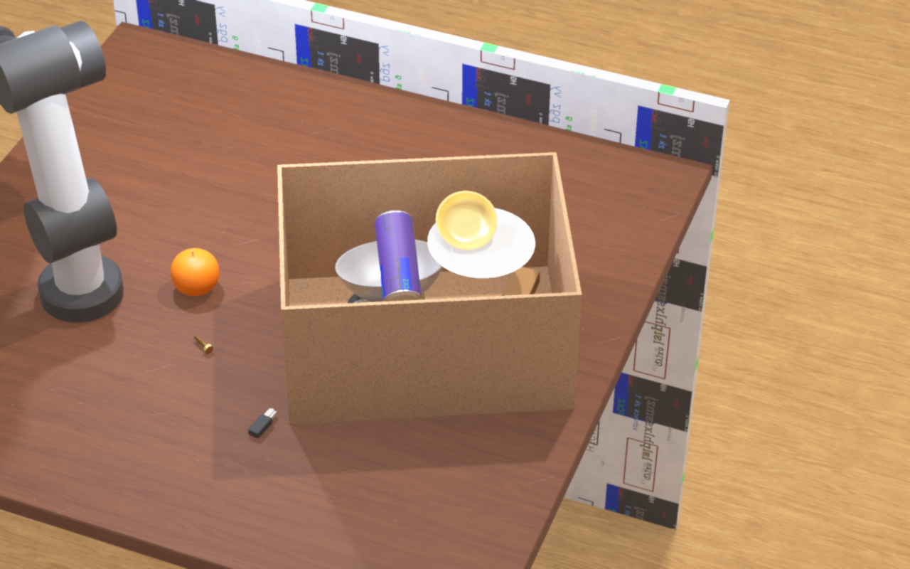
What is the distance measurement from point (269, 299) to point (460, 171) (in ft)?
1.15

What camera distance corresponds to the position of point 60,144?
114.29 inches

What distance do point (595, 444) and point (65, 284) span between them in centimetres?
120.1

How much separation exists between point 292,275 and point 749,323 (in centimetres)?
149.5

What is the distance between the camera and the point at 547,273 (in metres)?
3.14

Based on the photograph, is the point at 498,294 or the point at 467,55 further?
the point at 467,55

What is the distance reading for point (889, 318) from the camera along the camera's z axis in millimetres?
4357

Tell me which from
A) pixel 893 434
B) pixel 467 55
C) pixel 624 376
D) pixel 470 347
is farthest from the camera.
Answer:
pixel 893 434

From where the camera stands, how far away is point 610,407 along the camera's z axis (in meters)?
3.78

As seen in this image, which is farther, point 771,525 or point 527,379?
point 771,525

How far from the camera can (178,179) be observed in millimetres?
3298

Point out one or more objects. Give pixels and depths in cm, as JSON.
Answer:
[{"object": "box", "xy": [522, 282], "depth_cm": 300.9}, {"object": "plate", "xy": [490, 256], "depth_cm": 296.2}]

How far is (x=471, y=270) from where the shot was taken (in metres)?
2.93

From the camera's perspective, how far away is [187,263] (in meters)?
3.06

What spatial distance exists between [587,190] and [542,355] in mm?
497

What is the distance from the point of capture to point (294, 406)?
113.73 inches

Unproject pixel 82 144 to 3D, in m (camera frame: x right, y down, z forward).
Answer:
(-0.600, -0.226, 3.362)

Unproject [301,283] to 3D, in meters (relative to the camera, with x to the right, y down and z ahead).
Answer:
(-0.229, -0.002, 3.119)
